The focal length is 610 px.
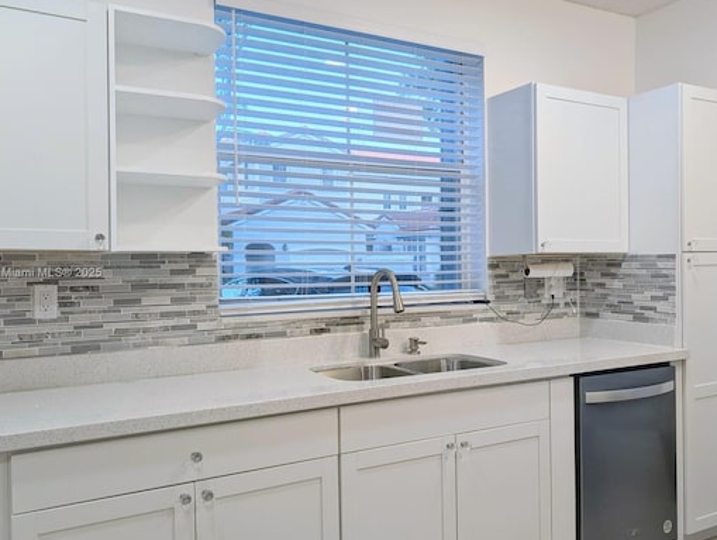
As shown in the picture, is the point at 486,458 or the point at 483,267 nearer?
the point at 486,458

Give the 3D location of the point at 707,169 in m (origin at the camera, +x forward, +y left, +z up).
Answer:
(2.77, -1.61, 0.46)

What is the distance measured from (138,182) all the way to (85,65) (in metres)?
0.42

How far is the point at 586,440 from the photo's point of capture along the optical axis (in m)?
2.40

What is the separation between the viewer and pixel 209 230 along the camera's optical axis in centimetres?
230

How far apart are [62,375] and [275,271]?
87cm

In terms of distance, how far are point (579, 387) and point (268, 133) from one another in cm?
162

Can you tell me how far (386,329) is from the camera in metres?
2.68

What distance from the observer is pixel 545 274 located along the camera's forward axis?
300 centimetres

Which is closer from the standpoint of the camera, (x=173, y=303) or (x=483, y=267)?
(x=173, y=303)

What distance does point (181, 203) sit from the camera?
2.25 meters

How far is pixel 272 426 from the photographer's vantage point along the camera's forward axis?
183 cm

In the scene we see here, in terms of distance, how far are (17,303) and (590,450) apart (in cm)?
218

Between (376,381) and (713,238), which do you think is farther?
(713,238)

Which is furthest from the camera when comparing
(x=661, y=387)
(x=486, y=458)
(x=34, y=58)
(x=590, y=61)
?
(x=590, y=61)

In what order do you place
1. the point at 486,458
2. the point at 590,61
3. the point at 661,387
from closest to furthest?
1. the point at 486,458
2. the point at 661,387
3. the point at 590,61

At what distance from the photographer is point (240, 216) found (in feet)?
8.03

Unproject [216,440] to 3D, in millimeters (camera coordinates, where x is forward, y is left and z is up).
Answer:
(1751, 407, -489)

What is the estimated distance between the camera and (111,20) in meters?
1.89

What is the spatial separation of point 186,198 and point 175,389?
71 cm

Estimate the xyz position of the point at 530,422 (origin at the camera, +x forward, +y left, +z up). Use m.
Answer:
(2.29, -0.65, -0.58)

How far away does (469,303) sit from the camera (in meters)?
2.94

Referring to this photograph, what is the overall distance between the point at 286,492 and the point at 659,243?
204 centimetres
